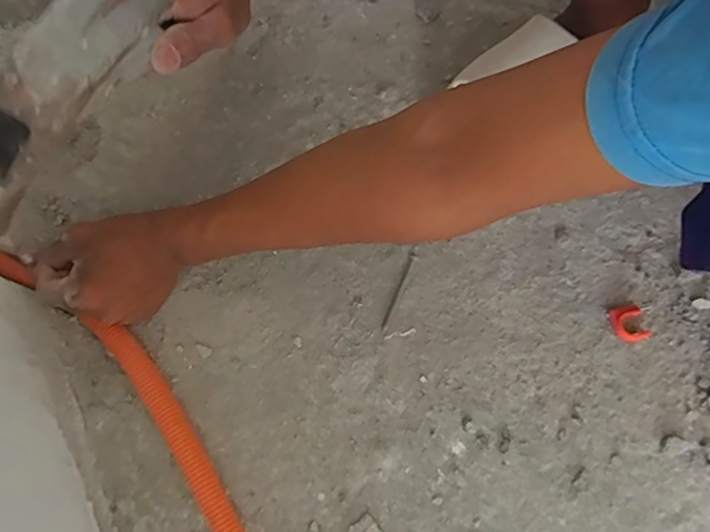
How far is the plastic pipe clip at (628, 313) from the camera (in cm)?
43.3
